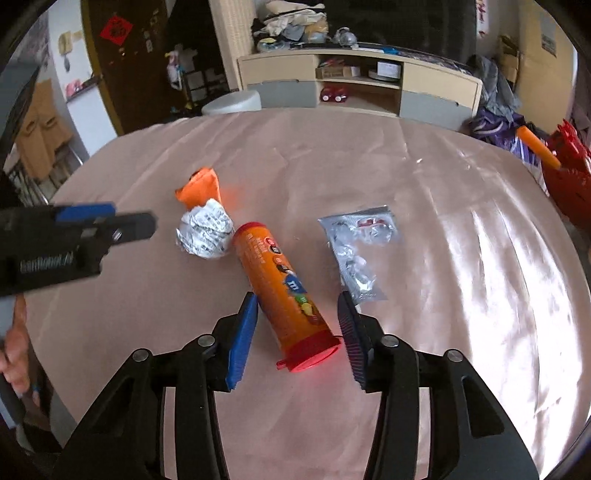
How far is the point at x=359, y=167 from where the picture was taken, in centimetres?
Around 22.9cm.
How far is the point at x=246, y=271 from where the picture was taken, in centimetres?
Around 13.6cm.
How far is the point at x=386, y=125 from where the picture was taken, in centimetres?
Around 30.2cm.
